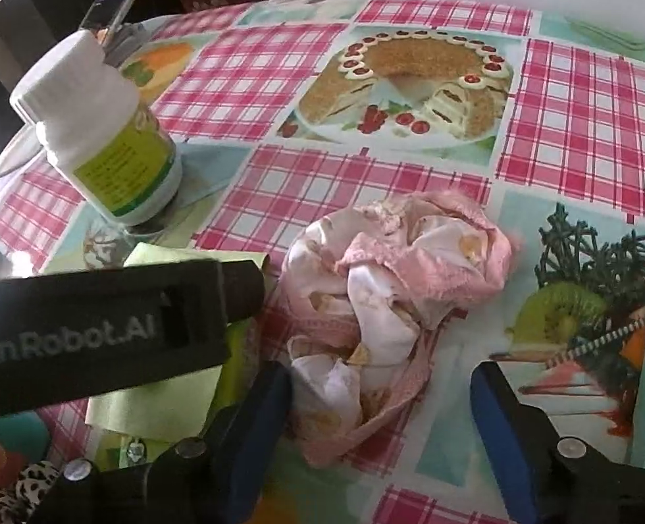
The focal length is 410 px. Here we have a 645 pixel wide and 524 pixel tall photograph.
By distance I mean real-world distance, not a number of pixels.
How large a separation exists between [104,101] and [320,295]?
0.137 metres

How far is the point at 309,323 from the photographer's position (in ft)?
0.405

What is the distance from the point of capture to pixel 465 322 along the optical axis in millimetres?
132

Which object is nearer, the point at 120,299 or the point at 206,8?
the point at 120,299

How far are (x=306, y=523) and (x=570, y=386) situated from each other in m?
0.098

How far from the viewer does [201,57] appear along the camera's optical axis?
29.6 centimetres

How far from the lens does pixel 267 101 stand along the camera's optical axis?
0.772ft

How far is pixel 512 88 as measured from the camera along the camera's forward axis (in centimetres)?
18.6

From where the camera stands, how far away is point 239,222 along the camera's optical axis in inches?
7.47

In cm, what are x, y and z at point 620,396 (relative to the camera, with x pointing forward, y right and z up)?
(10.1, 9.7, -4.5)

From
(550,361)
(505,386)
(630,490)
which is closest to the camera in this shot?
(630,490)

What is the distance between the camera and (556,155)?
156 millimetres

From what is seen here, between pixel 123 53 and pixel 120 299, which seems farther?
pixel 123 53

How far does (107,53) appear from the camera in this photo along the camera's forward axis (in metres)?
0.344

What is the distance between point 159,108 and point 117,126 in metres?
0.121

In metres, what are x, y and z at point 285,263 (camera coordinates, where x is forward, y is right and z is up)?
(0.138, -0.013, -0.001)

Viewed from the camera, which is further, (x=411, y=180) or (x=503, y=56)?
(x=503, y=56)

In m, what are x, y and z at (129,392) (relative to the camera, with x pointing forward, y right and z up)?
(0.126, -0.069, -0.045)

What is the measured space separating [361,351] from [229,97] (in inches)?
8.15

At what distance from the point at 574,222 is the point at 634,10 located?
238 mm

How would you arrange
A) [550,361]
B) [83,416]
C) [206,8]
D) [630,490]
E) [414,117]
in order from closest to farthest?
[630,490]
[550,361]
[83,416]
[414,117]
[206,8]

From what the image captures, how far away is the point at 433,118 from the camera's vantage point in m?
0.187

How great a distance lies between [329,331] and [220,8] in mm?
378
